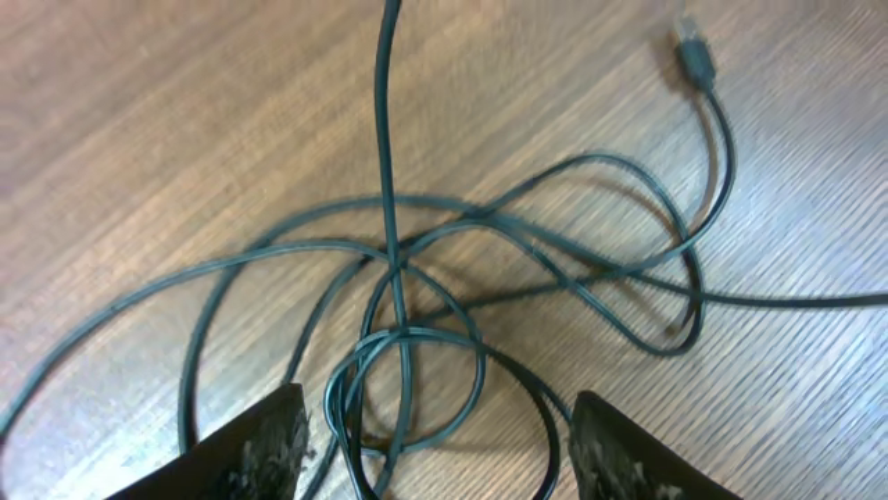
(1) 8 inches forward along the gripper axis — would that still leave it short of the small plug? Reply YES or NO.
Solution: NO
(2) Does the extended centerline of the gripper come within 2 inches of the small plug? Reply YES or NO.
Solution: NO
